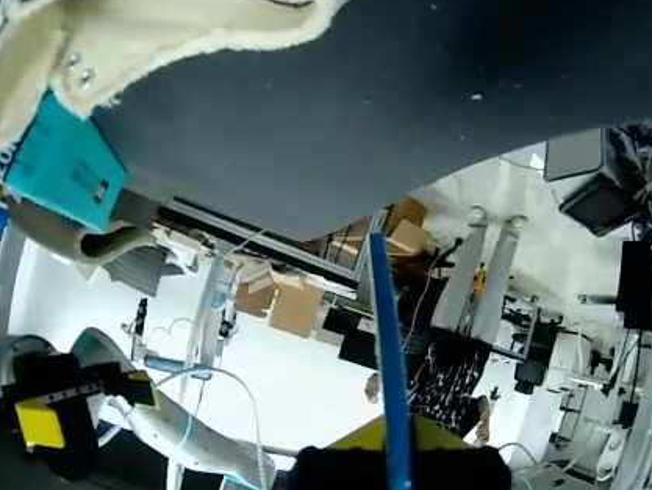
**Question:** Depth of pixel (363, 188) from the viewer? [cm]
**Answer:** 37.7

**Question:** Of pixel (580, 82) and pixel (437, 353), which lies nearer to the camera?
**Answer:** pixel (580, 82)

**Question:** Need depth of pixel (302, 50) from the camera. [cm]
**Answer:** 19.5

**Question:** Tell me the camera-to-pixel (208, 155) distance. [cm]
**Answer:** 44.0

